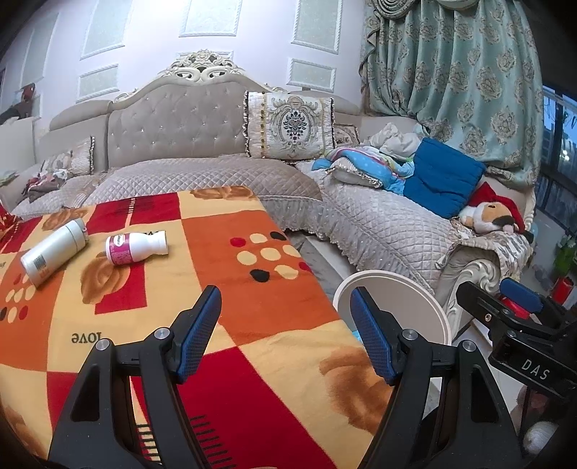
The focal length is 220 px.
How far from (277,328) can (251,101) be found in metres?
1.510

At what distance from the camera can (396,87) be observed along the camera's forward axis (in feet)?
4.452

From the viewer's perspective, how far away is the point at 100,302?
0.224m

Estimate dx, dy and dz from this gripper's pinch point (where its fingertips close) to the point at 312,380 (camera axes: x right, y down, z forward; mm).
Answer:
(27, 110, 58)

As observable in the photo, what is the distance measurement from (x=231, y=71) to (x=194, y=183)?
1.085 metres

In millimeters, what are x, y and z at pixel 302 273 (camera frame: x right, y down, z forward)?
(25, 58, 334)

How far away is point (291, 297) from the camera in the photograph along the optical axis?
0.290 metres

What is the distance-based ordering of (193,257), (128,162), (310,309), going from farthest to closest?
(128,162) → (193,257) → (310,309)

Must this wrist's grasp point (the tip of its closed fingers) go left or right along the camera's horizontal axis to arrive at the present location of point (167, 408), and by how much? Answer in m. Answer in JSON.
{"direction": "left", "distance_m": 0.033}

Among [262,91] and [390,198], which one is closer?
[390,198]

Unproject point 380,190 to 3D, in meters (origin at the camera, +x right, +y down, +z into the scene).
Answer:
(0.477, -0.228, 1.034)

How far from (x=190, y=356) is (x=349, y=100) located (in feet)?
7.887

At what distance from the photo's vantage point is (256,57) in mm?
1422

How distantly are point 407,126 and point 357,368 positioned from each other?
5.850 ft

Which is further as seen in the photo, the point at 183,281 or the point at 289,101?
the point at 289,101

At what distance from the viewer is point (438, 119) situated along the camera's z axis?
41.67 inches

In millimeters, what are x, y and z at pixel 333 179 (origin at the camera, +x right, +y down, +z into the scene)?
(279, -325, 1242)

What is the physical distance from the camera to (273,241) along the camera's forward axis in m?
0.404

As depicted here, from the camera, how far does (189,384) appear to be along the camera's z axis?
0.168 meters

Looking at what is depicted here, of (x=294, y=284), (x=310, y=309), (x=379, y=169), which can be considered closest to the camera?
(x=310, y=309)

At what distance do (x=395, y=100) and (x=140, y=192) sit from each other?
1.950 m

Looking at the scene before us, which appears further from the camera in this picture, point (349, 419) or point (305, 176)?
point (305, 176)

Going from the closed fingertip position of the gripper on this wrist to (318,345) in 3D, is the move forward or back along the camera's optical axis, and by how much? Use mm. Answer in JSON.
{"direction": "forward", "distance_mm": 95}

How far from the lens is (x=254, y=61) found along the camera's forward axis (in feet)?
4.718

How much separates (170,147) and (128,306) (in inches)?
57.12

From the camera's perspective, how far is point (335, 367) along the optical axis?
0.663 feet

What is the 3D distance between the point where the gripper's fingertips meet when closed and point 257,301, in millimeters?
160
